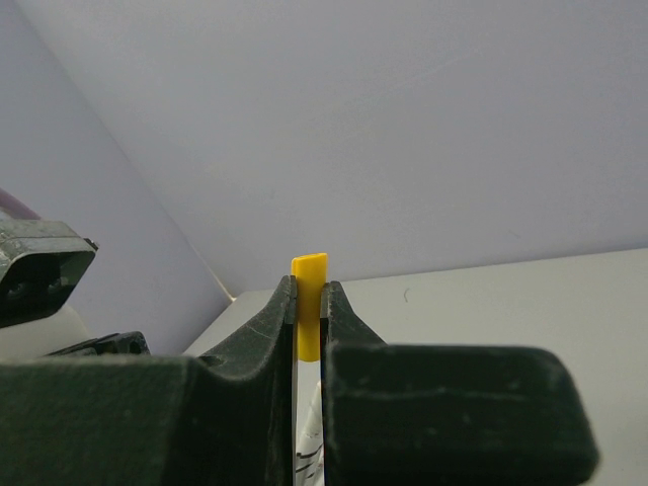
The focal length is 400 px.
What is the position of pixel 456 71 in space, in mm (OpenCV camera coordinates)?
(149, -203, 475)

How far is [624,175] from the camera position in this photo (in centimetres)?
45.6

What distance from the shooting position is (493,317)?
1.659 feet

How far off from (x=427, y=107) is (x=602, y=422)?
38.9cm

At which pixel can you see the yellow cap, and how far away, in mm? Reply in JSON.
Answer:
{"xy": [309, 294], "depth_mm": 125}

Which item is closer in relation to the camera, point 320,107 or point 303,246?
point 320,107

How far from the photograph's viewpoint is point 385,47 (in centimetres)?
49.6

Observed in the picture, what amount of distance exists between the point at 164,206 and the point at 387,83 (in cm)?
61.8

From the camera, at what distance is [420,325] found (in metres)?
0.558

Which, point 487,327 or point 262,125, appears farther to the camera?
point 262,125

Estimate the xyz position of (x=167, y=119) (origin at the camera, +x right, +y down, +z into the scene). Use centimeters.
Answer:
(-31.1, -22.7, 74.9)

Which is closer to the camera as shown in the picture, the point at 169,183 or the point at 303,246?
the point at 303,246

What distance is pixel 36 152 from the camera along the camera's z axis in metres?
0.742

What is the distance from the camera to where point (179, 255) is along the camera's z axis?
3.071 feet

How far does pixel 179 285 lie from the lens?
36.38 inches

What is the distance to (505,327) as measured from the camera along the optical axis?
480 millimetres

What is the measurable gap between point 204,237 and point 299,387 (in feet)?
2.930

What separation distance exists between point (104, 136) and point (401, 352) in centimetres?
97.2
